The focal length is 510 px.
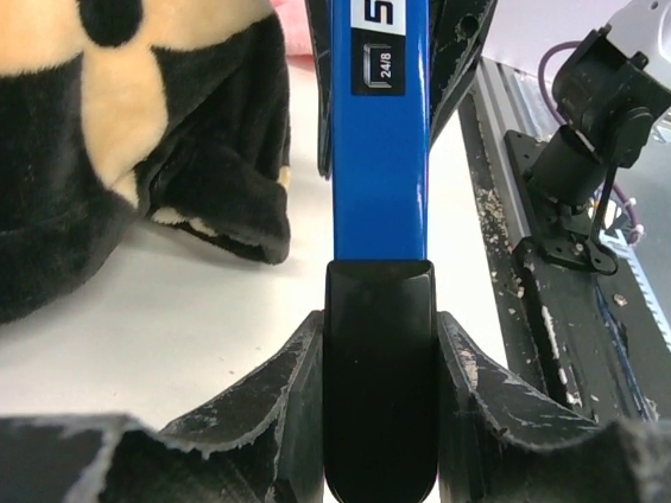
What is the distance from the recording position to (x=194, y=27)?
24.5cm

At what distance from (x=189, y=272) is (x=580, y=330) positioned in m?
0.28

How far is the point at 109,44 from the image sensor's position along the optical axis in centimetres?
22.6

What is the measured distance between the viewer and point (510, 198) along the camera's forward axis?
472mm

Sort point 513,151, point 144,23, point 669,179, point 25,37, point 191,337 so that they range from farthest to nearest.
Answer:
point 669,179, point 513,151, point 191,337, point 144,23, point 25,37

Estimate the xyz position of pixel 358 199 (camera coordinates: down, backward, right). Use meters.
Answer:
(-0.012, -0.117, 0.006)

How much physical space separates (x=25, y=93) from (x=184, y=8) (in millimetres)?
79

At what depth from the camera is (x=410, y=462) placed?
43 mm

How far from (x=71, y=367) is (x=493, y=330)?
251 mm

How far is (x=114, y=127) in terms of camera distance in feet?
0.77

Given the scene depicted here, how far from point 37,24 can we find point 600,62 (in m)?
0.39

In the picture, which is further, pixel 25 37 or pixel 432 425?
pixel 25 37

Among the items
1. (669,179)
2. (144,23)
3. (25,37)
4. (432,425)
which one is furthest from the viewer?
(669,179)

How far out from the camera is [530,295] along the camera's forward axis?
0.39 m

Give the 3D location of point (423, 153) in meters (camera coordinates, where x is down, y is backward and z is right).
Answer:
(-0.022, -0.116, 0.020)

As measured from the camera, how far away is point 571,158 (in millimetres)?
437

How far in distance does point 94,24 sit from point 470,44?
6.10 inches

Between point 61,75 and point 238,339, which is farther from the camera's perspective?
point 238,339

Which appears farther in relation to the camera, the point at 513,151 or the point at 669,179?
the point at 669,179

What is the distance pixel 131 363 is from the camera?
0.866ft

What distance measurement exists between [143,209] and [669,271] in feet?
1.53

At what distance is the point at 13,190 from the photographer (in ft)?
0.69

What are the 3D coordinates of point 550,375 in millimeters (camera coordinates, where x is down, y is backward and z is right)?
(86, -340, 149)
